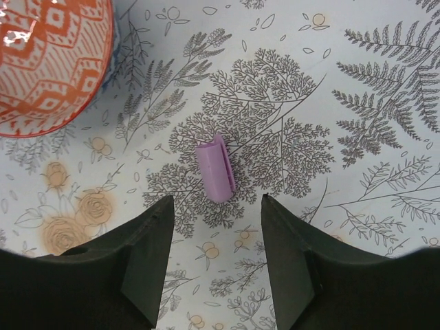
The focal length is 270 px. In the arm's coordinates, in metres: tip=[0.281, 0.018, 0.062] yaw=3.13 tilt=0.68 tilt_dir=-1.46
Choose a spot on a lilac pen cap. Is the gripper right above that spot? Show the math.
Lilac pen cap: at (216, 168)
Where the gripper would land: (222, 188)
Offset right in the image ~ -0.004 m
Offset up in the image ~ 0.013 m
Image right, in the arm's axes = (cos(yaw), sin(yaw)) = (cos(3.13), sin(3.13)) = (-1.000, 0.012)
Image up, in the arm's axes = (-sin(yaw), cos(yaw)) = (-0.012, -1.000)
Move = offset right * image right + offset up * image up = -0.004 * (-1.000, 0.012) + 0.013 * (-0.012, -1.000) = (0.004, -0.013) m
Target = tip + move = (0.281, 0.018) + (0.004, -0.013) = (0.285, 0.005) m
Length of the move = sqrt(0.004**2 + (-0.013)**2) = 0.014 m
Lined up (within 0.02 m)? 0.014 < 0.02, so yes
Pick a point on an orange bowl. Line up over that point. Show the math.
Orange bowl: at (47, 62)
Where the gripper would land: (222, 188)
Offset right in the image ~ -0.119 m
Offset up in the image ~ 0.082 m
Image right, in the arm's axes = (cos(yaw), sin(yaw)) = (cos(3.13), sin(3.13)) = (-1.000, 0.012)
Image up, in the arm's axes = (-sin(yaw), cos(yaw)) = (-0.012, -1.000)
Move = offset right * image right + offset up * image up = -0.119 * (-1.000, 0.012) + 0.082 * (-0.012, -1.000) = (0.118, -0.083) m
Target = tip + move = (0.281, 0.018) + (0.118, -0.083) = (0.399, -0.065) m
Length of the move = sqrt(0.118**2 + (-0.083)**2) = 0.144 m
Lined up before moving (within 0.02 m)? 0.144 >= 0.02, so no
